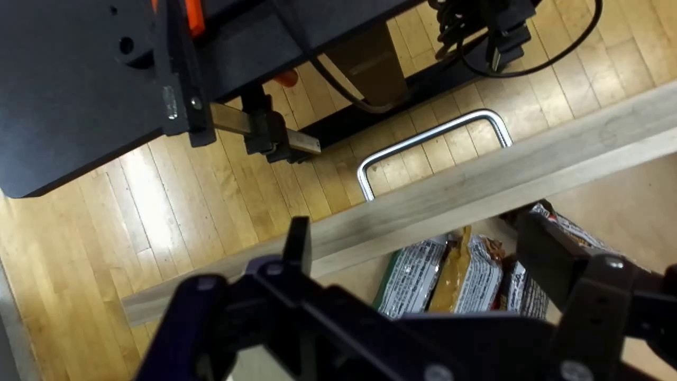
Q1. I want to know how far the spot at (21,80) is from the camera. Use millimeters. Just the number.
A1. 301

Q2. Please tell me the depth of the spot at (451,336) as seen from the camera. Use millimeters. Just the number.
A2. 91

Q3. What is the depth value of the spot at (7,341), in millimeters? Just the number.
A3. 1277

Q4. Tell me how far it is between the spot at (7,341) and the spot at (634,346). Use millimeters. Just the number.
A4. 1687

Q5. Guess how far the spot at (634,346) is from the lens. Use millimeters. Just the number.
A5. 284

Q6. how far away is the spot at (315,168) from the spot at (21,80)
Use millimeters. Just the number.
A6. 757

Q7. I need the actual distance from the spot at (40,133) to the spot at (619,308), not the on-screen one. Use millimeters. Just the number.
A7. 367

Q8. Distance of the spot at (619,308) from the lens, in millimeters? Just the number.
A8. 91

